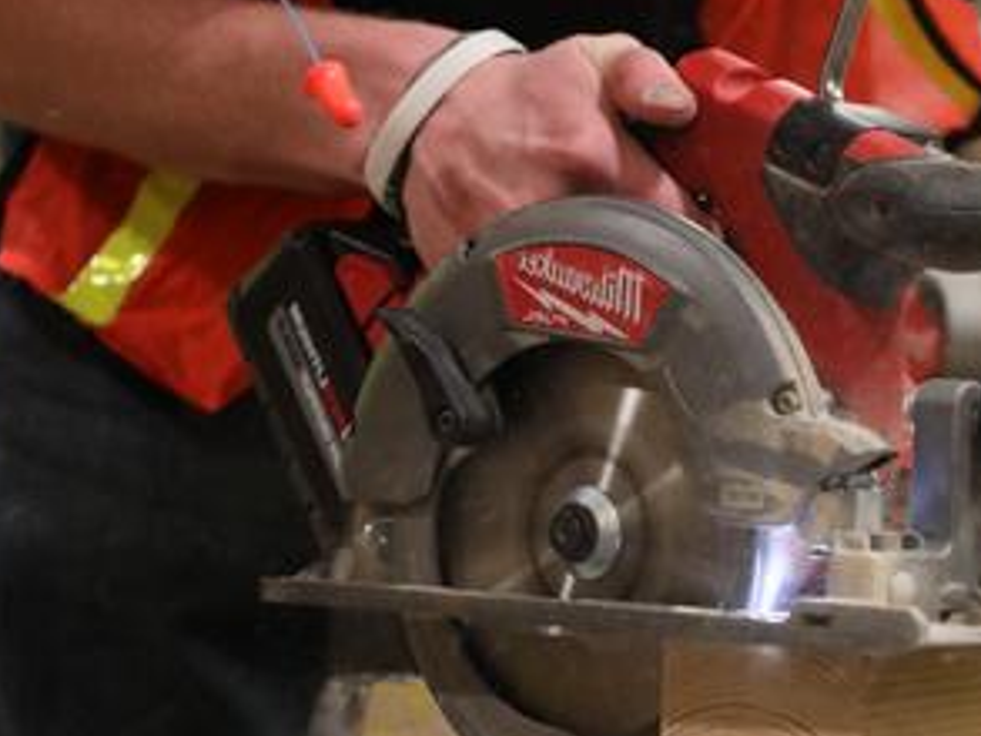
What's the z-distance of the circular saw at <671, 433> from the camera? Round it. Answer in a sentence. In camera coordinates, the circular saw at <671, 433> has a depth of 1.2 meters.
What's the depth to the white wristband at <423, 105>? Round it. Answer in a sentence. The white wristband at <423, 105> has a depth from the camera of 1.3 meters.
